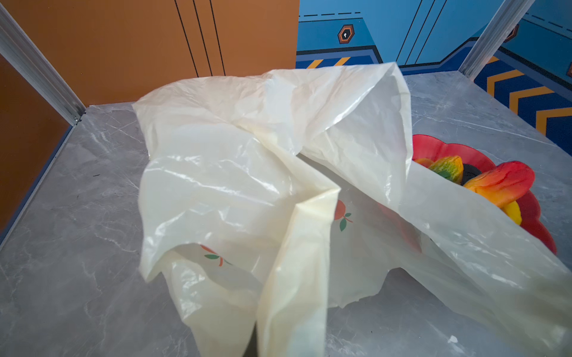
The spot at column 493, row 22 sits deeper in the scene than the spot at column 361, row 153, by 0.425 m.
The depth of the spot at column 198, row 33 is 0.482 m.
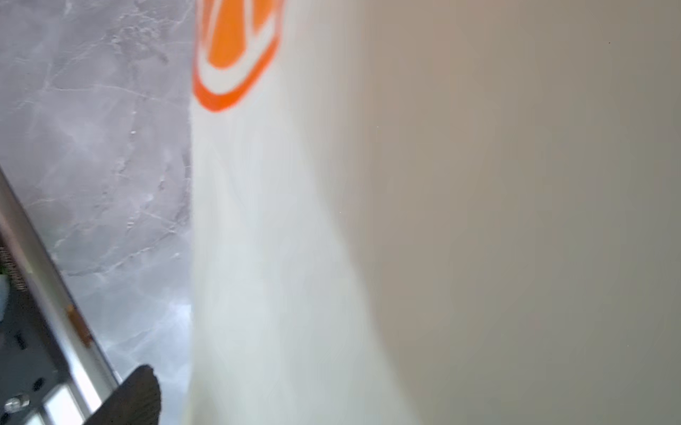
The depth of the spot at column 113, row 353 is 0.256 m.
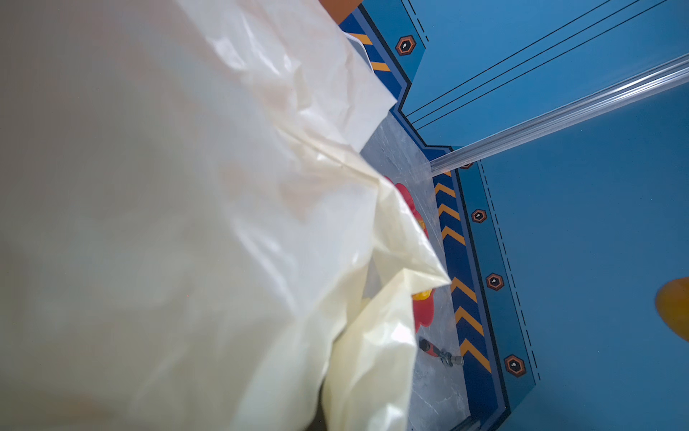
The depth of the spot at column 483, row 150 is 0.825 m.
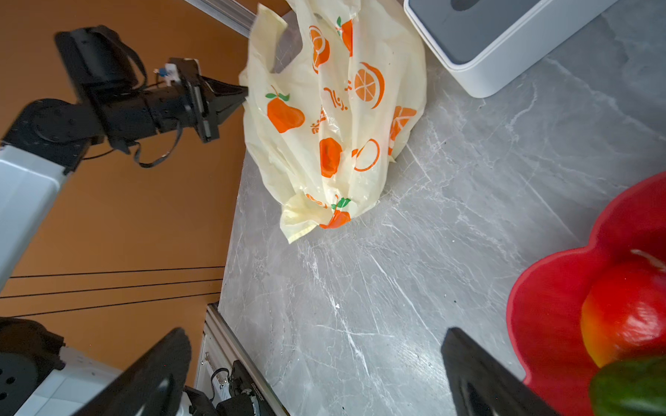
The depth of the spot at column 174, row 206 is 0.601 m.
